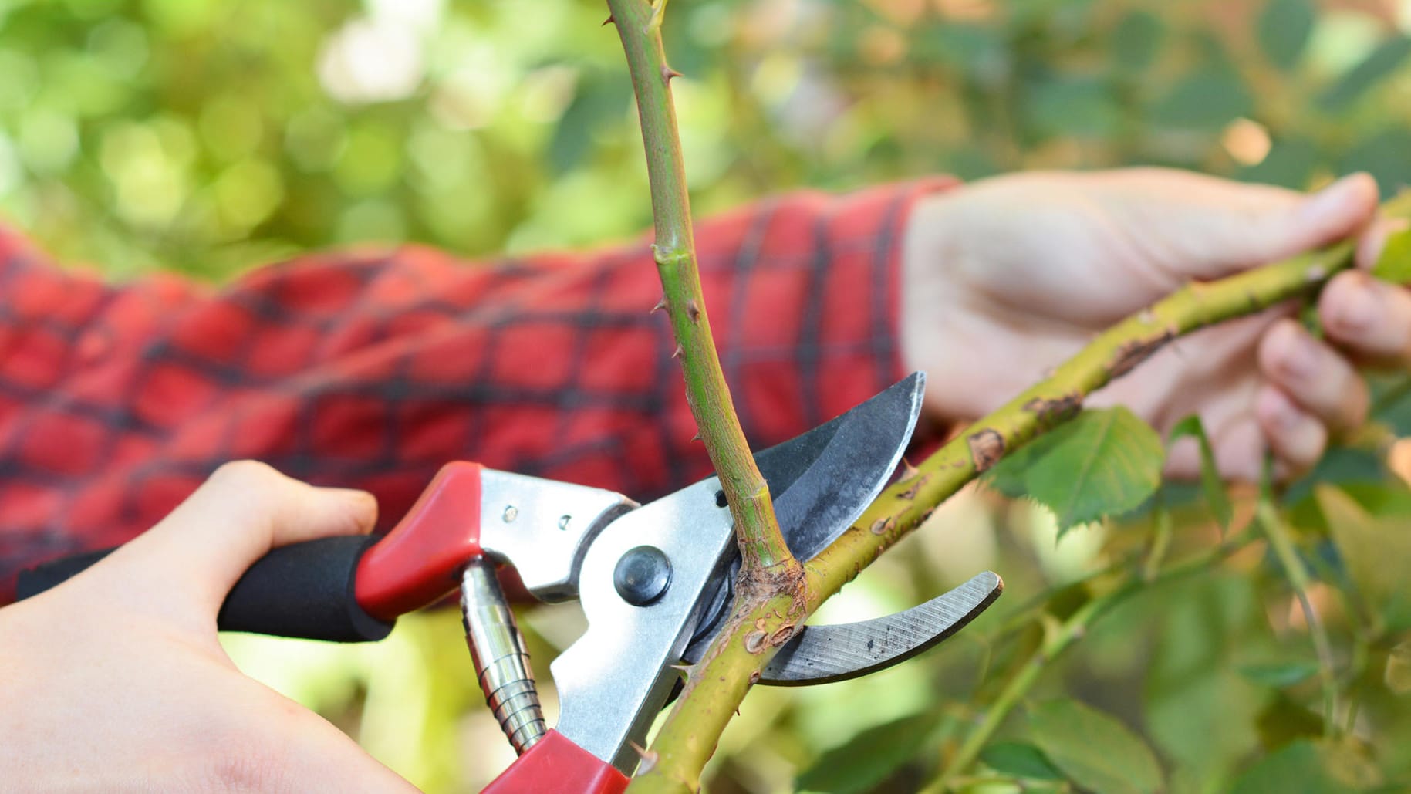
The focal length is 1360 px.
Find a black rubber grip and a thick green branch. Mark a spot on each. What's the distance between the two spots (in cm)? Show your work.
Black rubber grip: at (270, 591), depth: about 26.2 cm
Thick green branch: at (1061, 400), depth: about 27.0 cm
Difference across the image: about 15.9 cm
Depth difference = 27.0 - 26.2 = 0.8 cm
Straight-line distance = sqrt(difference across the image^2 + depth difference^2) = sqrt(15.9^2 + 0.8^2) = 15.9 cm
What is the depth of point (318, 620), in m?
0.260
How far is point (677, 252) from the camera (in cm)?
19.6
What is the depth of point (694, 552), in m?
0.248
